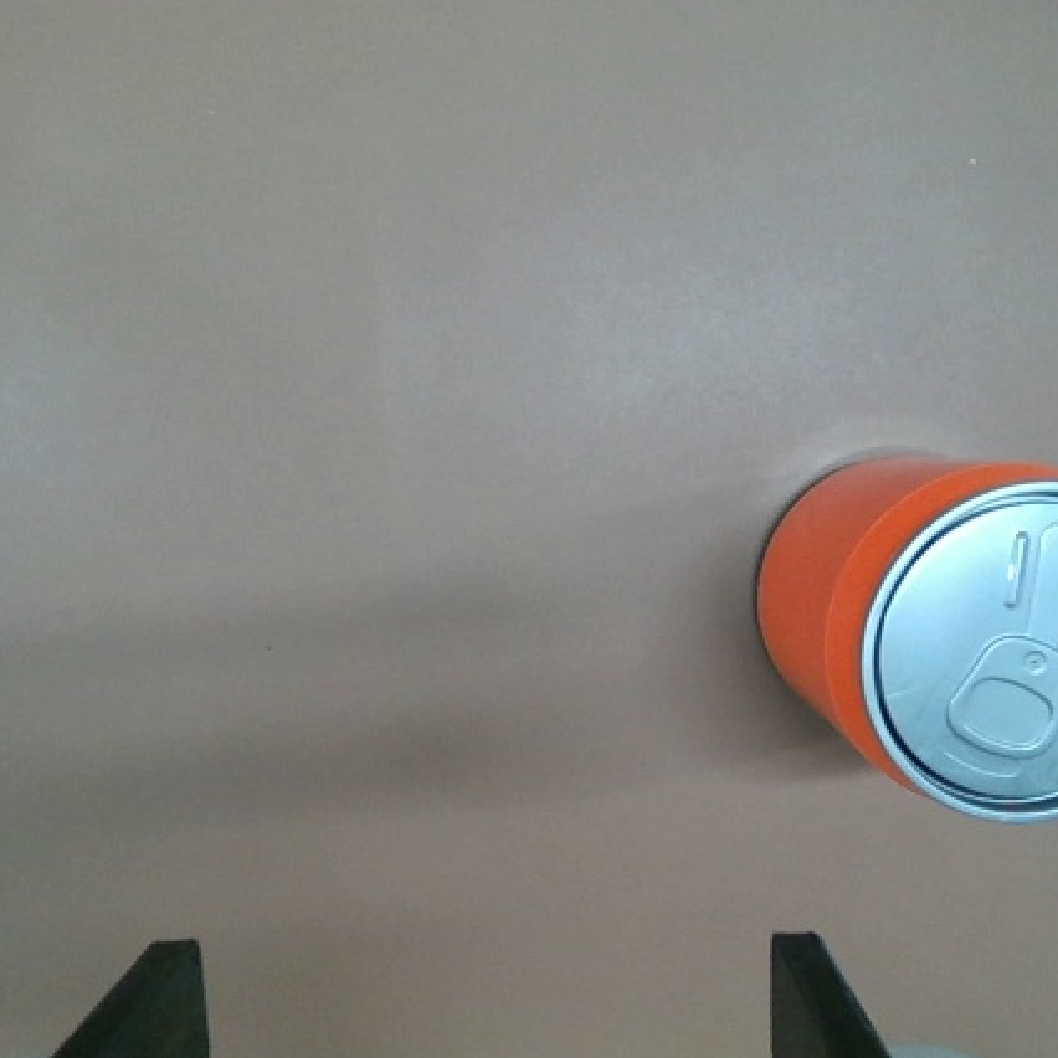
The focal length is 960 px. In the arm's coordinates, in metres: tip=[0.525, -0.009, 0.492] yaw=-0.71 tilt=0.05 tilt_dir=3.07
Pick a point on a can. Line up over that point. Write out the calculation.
Can: at (997, 622)
Going straight down, the gripper lands at: (557, 582)
Gap right in the image ≈ 0.212 m
Gap up in the image ≈ 0.005 m (measured in the arm's xy plane; from this camera angle, the point appears below the landing spot)
Image right, in the arm's axes = (cos(yaw), sin(yaw)) = (cos(-0.71), sin(-0.71)) = (0.758, -0.652)
Image up, in the arm's axes = (-sin(yaw), cos(yaw)) = (0.652, 0.758)
Move = gap right × image right + gap up × image up = 0.212 × (0.758, -0.652) + 0.005 × (0.652, 0.758) = (0.164, -0.134) m
Target = tip + move = (0.525, -0.009) + (0.164, -0.134) = (0.689, -0.143) m
Distance to move = √(0.164² + (-0.134)²) = 0.212 m
Lined up before the move (within 0.02 m)? 0.212 ≥ 0.02, so no
